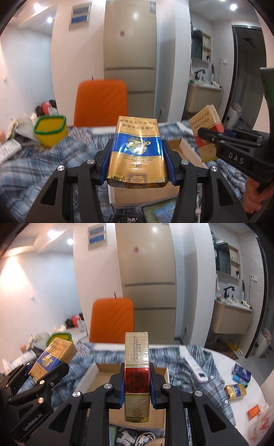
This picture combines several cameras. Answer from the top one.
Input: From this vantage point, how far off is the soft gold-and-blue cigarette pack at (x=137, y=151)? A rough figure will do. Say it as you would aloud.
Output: ninety-six millimetres
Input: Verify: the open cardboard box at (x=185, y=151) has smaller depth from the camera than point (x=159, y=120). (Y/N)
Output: Y
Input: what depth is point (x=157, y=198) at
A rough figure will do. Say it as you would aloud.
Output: one hundred eighty-one millimetres
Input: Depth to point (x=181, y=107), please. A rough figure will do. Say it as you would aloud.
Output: one thousand three hundred thirty-one millimetres
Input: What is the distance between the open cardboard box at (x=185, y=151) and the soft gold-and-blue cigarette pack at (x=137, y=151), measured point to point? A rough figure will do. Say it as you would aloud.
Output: two hundred seventy-nine millimetres
